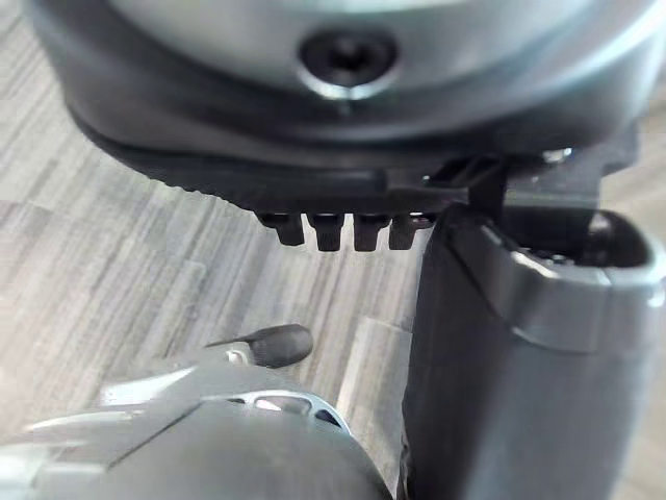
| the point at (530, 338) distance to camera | 4.8cm |
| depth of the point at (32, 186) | 55.1cm |
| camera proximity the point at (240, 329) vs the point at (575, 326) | the point at (575, 326) |
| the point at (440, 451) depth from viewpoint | 6.1cm |
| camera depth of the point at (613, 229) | 5.4cm |
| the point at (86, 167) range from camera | 57.1cm |
